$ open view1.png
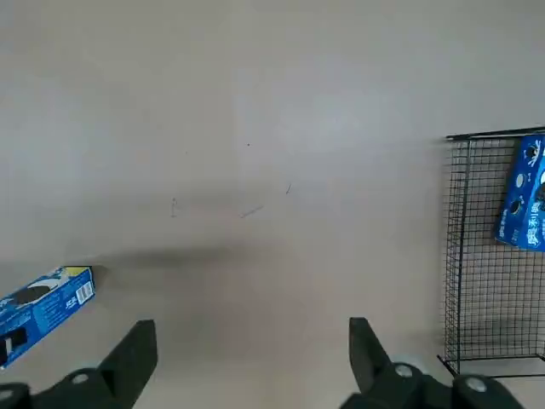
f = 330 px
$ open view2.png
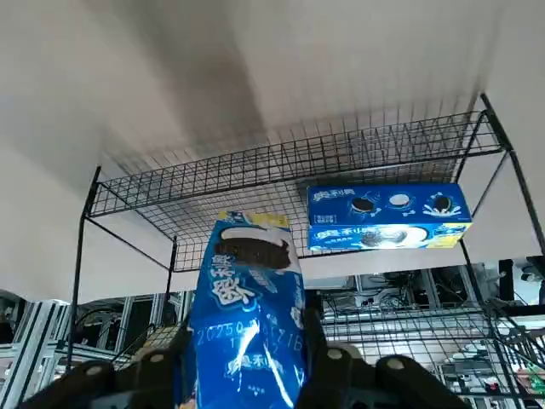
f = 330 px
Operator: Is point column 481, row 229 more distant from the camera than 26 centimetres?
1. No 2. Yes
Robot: 2.
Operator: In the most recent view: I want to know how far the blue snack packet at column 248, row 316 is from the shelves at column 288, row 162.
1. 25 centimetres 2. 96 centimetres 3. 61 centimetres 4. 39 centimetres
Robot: 1.
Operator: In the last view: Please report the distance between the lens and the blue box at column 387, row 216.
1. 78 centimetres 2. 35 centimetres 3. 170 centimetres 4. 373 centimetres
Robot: 2.
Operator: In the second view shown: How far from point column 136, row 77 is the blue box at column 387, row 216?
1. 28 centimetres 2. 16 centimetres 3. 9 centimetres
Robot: 1.
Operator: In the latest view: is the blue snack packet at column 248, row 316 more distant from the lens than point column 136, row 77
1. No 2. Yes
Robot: 1.
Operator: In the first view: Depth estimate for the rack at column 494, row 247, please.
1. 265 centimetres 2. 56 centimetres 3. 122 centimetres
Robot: 2.
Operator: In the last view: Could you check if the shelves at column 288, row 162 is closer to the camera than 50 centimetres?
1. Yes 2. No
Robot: 1.
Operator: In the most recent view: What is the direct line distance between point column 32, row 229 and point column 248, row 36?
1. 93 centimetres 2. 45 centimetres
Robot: 2.
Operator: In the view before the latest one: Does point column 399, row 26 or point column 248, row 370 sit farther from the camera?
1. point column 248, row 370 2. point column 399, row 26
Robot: 1.
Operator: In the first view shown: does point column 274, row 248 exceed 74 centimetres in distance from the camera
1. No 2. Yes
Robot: 1.
